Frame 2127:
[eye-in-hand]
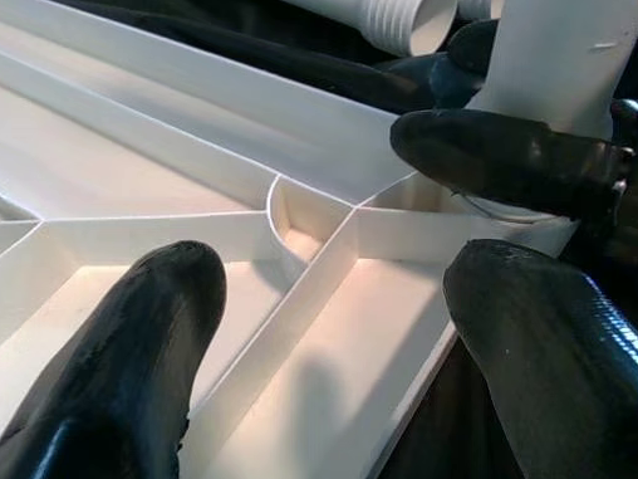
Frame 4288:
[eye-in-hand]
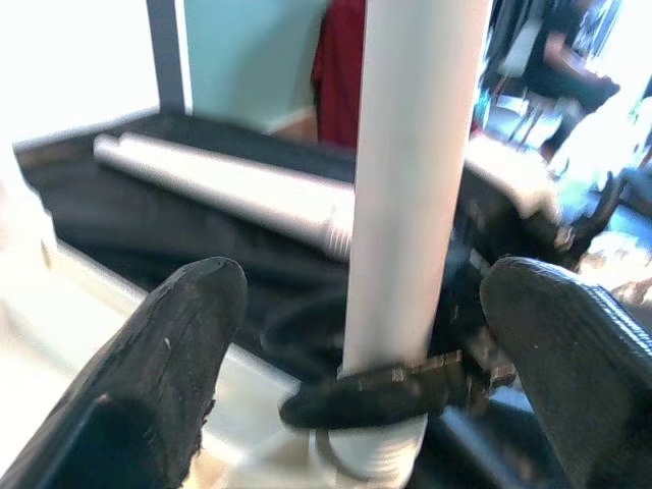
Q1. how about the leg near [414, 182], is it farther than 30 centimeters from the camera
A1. no

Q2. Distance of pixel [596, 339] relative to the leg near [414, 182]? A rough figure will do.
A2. approximately 7 centimeters

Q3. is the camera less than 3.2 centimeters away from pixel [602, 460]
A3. no

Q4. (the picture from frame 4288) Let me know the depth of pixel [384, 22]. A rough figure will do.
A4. approximately 11 centimeters

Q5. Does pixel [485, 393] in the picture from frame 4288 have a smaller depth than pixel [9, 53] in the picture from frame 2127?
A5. yes

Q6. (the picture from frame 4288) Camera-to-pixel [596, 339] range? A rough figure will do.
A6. approximately 7 centimeters

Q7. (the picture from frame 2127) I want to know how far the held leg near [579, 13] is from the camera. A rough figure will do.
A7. approximately 12 centimeters

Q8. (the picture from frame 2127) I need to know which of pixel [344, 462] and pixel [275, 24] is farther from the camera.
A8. pixel [275, 24]

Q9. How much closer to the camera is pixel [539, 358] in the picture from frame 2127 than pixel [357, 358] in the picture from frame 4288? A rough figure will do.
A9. 10 centimeters

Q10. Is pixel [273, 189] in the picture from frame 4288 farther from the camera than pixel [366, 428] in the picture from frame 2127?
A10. yes

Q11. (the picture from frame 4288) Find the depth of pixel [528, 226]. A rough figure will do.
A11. approximately 14 centimeters

